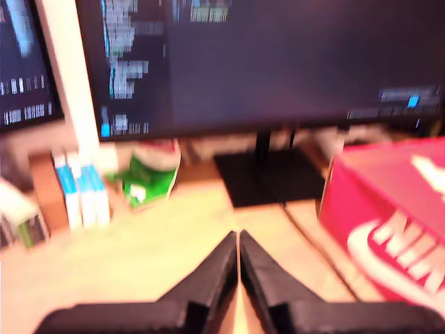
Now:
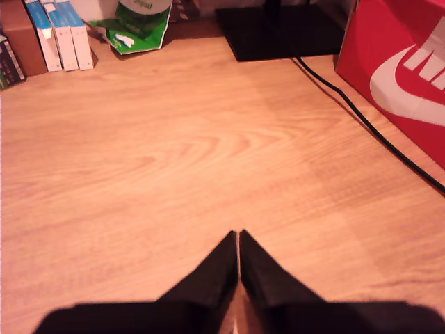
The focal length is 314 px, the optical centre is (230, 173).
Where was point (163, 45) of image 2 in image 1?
[170, 195]
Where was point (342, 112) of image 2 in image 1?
[325, 270]
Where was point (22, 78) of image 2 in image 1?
[47, 238]
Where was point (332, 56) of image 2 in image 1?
[314, 204]
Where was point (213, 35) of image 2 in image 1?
[212, 181]
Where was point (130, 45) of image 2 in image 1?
[142, 200]
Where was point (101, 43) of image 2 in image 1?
[117, 194]
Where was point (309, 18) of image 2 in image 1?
[292, 164]
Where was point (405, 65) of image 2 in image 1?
[373, 238]
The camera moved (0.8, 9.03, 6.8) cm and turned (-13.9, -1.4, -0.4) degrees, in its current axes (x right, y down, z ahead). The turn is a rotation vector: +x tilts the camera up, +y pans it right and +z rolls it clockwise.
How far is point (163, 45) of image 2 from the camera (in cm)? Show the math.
Same point in image 1: (170, 195)
Lens distortion: small
Corrected for the turn = (170, 195) rotated by (13.9, 1.4, 0.4) degrees = (177, 118)
Shift in y = 118 − 45 = 73 px
Pixels from centre = 118 − 173 = -55 px
Depth = (focal length × move down − pixels from centre × move ahead) ÷ shift = (314 × 9.03 − (-55) × 6.8) ÷ 73 = (2835.42 − (-374)) ÷ 73 = 3209.42 ÷ 73 = 44.0 cm
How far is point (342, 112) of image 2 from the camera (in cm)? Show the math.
Same point in image 1: (325, 270)
Lens distortion: small
Corrected for the turn = (325, 270) rotated by (13.9, 1.4, 0.4) degrees = (329, 192)
Shift in y = 192 − 112 = 80 px
Pixels from centre = 192 − 173 = 19 px
Depth = (focal length × move down − pixels from centre × move ahead) ÷ shift = (314 × 9.03 − 19 × 6.8) ÷ 80 = (2835.42 − 129.2) ÷ 80 = 2706.22 ÷ 80 = 33.8 cm
